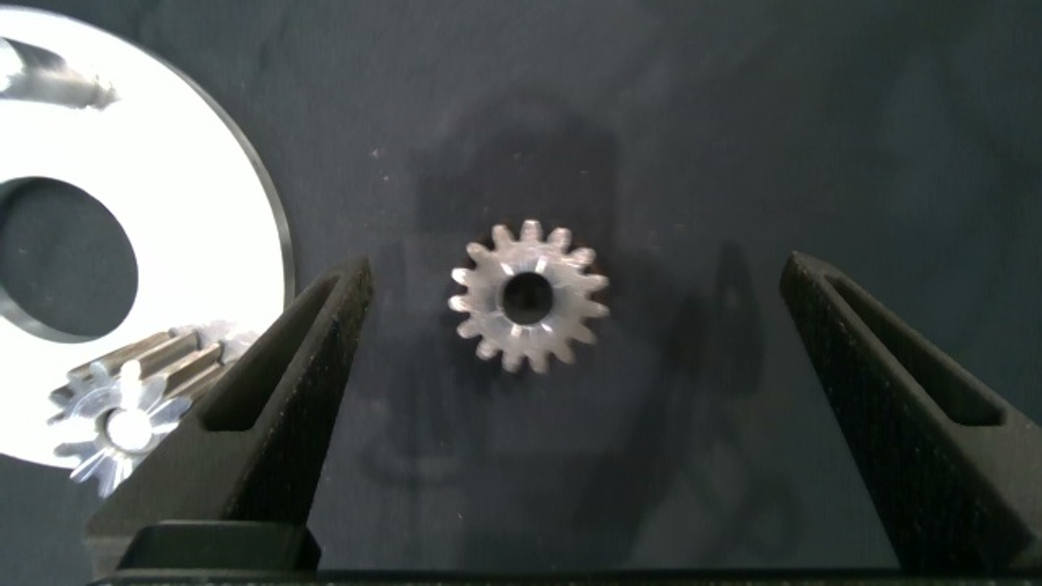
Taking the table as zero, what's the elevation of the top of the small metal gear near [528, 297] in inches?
0.9 inches
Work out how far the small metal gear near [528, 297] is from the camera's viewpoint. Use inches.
5.9 inches
